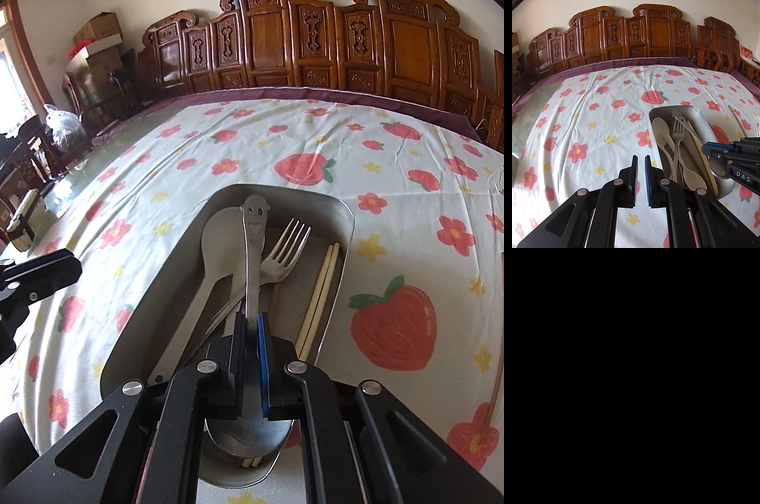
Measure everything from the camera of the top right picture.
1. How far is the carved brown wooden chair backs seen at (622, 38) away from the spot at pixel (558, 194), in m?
They're about 1.291 metres apart.
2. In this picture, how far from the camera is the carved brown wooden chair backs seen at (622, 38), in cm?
It's 96.3 centimetres away.
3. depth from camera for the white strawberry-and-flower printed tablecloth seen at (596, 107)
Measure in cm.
Looks like 35.6 centimetres.
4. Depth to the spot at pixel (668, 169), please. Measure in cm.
Close to 19.7 centimetres.
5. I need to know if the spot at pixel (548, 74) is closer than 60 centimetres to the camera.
No
